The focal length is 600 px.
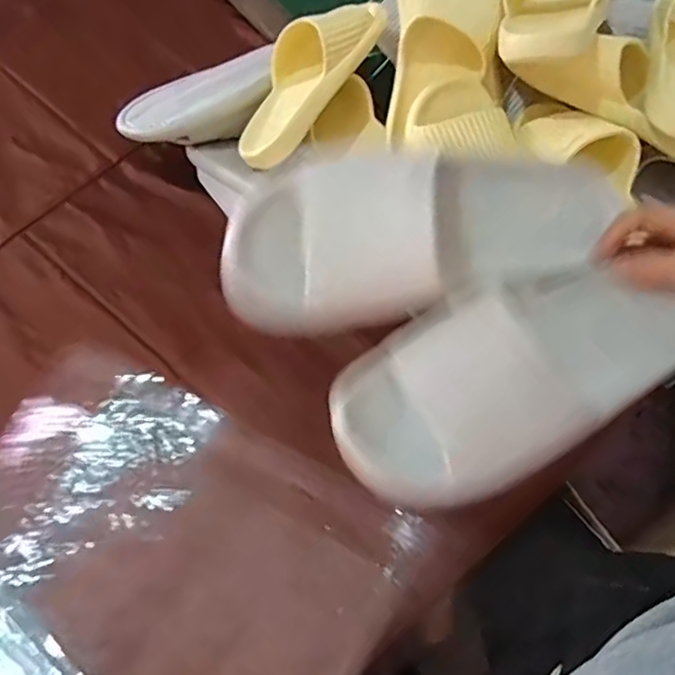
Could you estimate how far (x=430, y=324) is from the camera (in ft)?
1.273

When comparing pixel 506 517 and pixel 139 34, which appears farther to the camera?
pixel 139 34

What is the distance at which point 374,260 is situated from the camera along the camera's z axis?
385 mm

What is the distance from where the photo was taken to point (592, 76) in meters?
0.576

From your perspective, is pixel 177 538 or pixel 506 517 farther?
pixel 506 517

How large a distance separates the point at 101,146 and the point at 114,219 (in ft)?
0.367

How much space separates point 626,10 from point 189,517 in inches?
31.36

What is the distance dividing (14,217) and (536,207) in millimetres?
606

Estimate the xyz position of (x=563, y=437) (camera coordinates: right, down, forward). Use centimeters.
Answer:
(14.8, 6.6, 38.1)

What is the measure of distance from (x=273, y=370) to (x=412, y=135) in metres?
0.276

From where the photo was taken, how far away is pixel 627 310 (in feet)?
1.409

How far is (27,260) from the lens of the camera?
71.8 cm

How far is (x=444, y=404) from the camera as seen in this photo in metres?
0.387

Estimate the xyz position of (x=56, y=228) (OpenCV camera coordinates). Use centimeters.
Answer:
(-32.6, -12.7, 73.4)

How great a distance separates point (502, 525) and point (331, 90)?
492 millimetres

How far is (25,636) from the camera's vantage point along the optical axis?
53.8 centimetres

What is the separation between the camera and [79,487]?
1.319 ft

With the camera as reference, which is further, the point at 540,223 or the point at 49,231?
the point at 49,231

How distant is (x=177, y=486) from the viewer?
400 mm

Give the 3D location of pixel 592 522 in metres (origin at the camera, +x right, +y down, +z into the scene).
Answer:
(0.272, 0.197, 0.617)

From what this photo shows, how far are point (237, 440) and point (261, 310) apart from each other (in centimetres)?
9.1

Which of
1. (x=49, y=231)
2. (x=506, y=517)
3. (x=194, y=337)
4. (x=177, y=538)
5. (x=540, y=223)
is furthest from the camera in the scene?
(x=49, y=231)

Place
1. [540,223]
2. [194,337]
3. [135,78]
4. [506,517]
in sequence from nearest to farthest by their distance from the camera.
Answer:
[540,223] < [506,517] < [194,337] < [135,78]
